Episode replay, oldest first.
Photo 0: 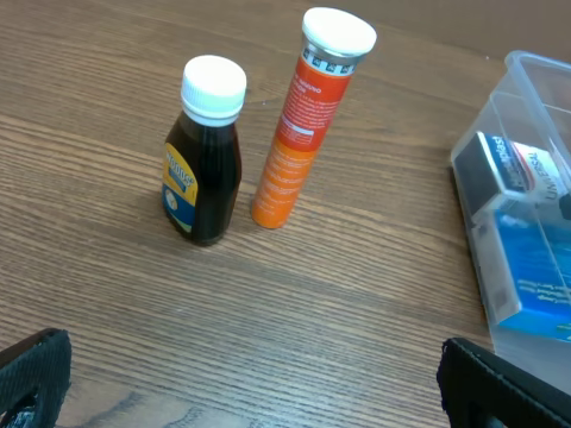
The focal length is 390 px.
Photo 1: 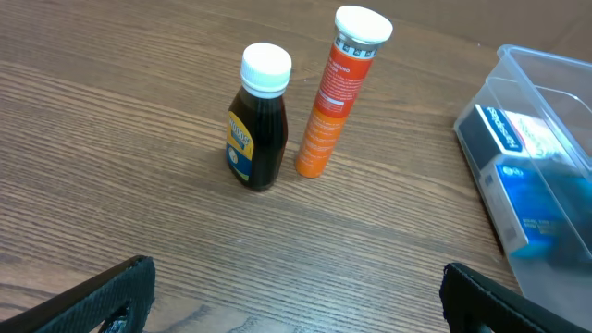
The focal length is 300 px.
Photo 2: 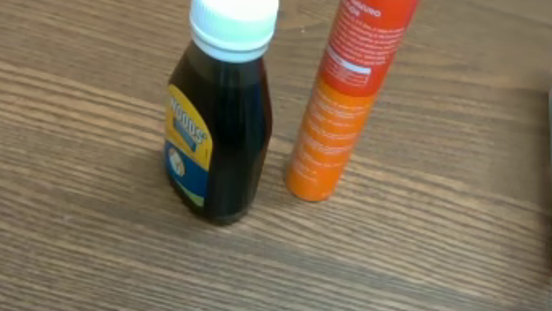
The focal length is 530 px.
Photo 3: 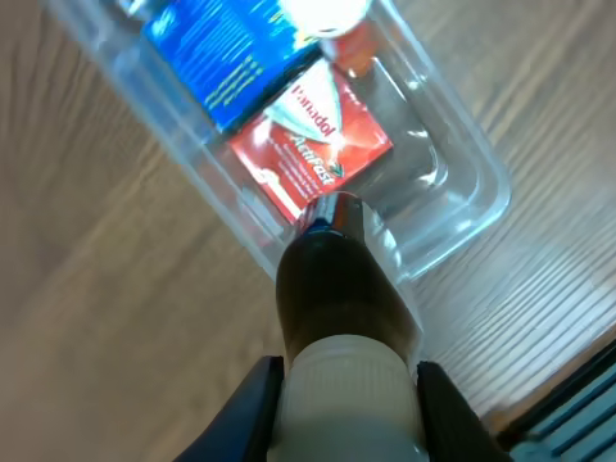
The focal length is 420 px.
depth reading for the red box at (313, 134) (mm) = 274
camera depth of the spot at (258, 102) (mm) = 277
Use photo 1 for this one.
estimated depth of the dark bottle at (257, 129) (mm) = 201
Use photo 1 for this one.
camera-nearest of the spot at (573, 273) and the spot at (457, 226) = spot at (573, 273)
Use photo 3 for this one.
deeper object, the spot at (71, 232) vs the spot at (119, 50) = spot at (71, 232)
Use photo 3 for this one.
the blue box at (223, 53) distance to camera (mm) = 270
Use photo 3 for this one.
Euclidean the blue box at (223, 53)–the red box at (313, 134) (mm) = 76
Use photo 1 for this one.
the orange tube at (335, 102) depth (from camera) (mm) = 205
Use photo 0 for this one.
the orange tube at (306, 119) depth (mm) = 201
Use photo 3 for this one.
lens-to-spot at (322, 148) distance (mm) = 274
